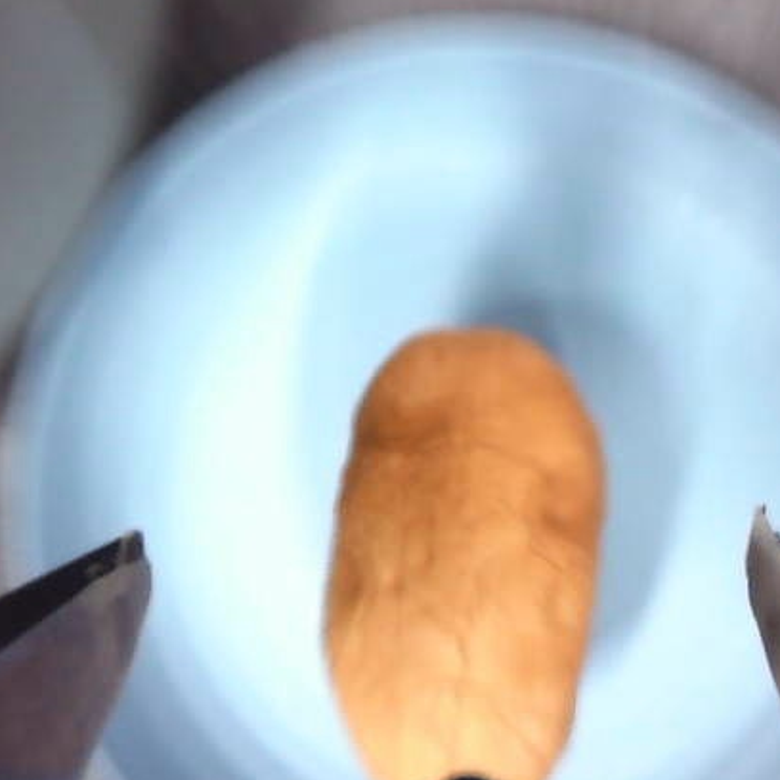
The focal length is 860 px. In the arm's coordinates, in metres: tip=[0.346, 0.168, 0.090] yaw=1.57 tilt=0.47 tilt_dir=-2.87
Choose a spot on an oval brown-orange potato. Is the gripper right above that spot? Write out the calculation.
Oval brown-orange potato: at (471, 505)
Where the gripper would land: (465, 544)
Error right in the image ≈ 0.001 m
Error up in the image ≈ 0.006 m
Image right, in the arm's axes = (cos(yaw), sin(yaw)) = (cos(1.57), sin(1.57)) = (0.001, 1.000)
Image up, in the arm's axes = (-sin(yaw), cos(yaw)) = (-1.000, 0.001)
Move = error right × image right + error up × image up = 0.001 × (0.001, 1.000) + 0.006 × (-1.000, 0.001) = (-0.006, 0.001) m
Target = tip + move = (0.346, 0.168) + (-0.006, 0.001) = (0.340, 0.169) m
Distance to move = √((-0.006)² + 0.001²) = 0.006 m
Lined up (within 0.02 m)? 0.006 < 0.02, so yes
